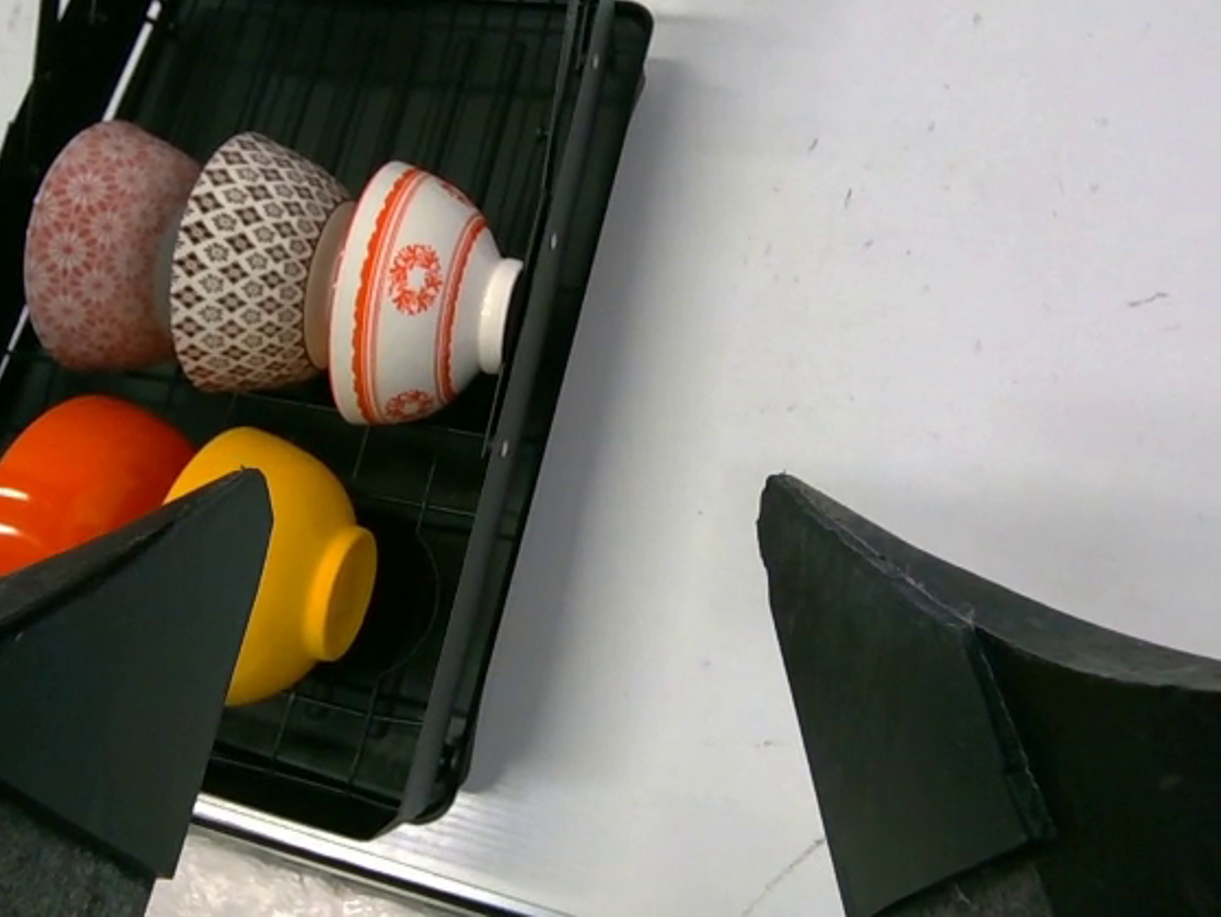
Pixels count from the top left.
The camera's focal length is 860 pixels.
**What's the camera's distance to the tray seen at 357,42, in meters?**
Around 0.503 m.

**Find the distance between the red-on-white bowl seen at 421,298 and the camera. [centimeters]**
The depth is 32.6 cm.

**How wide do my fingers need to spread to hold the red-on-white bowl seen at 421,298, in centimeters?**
Something like 6.9 cm.

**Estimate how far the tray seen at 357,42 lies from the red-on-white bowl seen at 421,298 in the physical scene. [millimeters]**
~252 mm

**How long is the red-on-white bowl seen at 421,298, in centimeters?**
My estimate is 9.9 cm.

